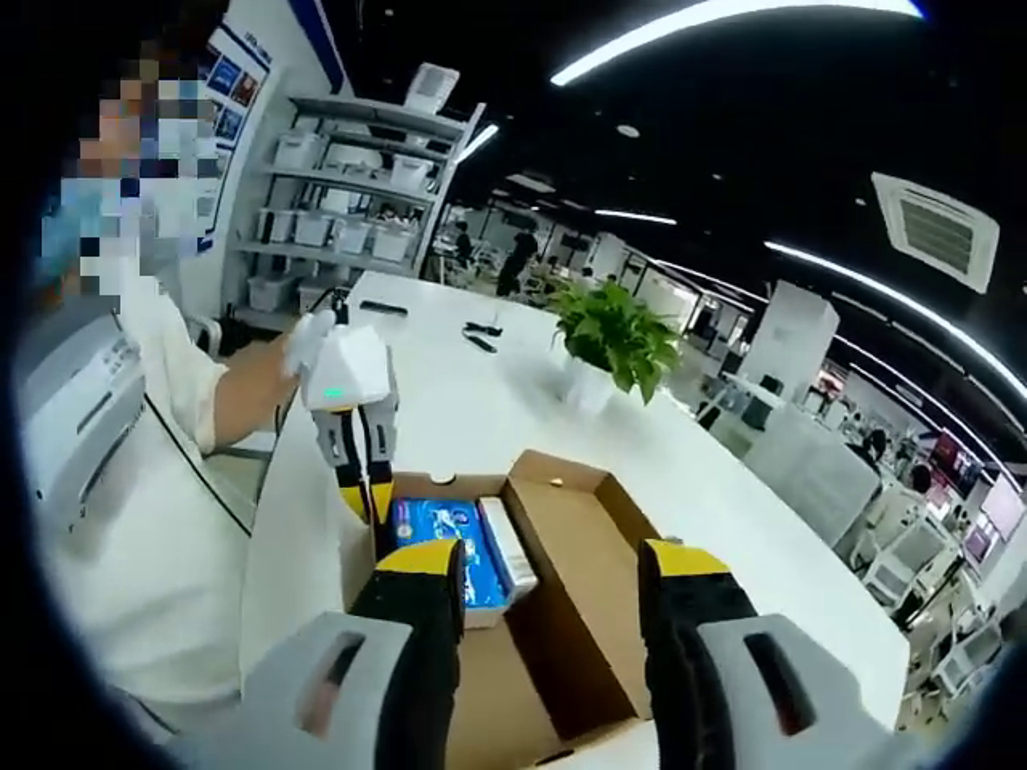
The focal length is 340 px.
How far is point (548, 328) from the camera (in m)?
1.595
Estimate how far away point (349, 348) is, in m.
0.215
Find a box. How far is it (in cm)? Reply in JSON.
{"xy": [554, 677], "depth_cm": 23.4}
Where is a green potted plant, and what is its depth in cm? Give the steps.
Location: (618, 344)
Edge pixels: (611, 281), (623, 391)
Size in pixels = sqrt((623 - 611)^2 + (391 - 281)^2) = 111 px
True size ≈ 25.6 cm
Depth = focal length * true size / size in pixels = 340 * 25.6 / 111 = 78.4 cm
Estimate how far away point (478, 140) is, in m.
3.274
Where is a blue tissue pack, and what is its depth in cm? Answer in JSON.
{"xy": [419, 520], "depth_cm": 30.8}
